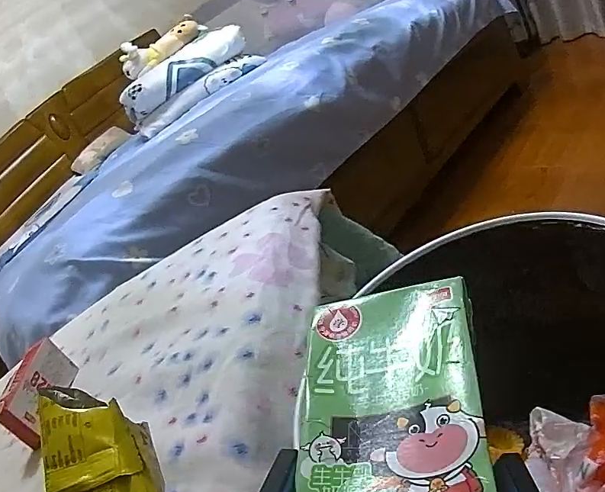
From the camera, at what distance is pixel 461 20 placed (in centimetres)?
120.1

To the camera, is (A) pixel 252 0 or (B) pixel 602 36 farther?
(A) pixel 252 0

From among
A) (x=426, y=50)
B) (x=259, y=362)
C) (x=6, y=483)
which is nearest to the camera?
(x=259, y=362)

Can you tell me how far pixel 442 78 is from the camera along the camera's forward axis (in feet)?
3.80

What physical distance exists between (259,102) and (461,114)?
658 millimetres

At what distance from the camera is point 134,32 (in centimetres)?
244.9

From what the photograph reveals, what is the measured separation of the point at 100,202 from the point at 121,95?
1207 mm

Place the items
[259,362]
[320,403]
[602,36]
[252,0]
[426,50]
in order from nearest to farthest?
[320,403] < [259,362] < [426,50] < [602,36] < [252,0]

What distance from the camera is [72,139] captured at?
7.222 ft

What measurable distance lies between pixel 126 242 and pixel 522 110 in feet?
4.11

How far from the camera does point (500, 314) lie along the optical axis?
0.843 ft

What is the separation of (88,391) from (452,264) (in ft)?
0.89

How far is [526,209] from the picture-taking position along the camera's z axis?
0.96m

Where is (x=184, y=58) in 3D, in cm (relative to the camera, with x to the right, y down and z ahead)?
(-46.8, -72.3, 166.0)

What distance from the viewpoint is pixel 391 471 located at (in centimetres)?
8.9

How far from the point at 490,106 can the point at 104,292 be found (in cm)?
121.5

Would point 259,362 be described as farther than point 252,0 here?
No

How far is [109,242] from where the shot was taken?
2.114ft

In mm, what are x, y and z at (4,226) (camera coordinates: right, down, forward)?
(-1458, -175, 1959)

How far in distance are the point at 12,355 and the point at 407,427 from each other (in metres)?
0.70

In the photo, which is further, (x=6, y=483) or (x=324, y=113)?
(x=324, y=113)

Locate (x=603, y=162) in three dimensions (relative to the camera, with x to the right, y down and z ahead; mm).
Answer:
(701, -235, 954)

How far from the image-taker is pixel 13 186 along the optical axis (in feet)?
6.56
